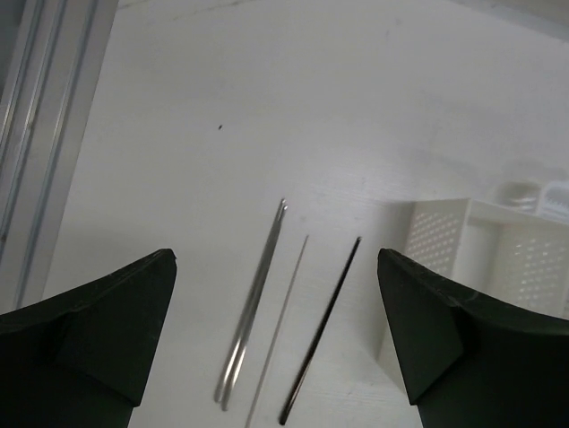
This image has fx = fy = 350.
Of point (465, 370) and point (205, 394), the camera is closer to point (465, 370).
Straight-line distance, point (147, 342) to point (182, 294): 27.0 cm.
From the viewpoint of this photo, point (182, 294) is 37.8 cm away.
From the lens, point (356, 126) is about 40.1 cm away.
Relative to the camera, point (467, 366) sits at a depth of 7.4 cm.
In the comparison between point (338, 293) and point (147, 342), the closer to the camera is point (147, 342).
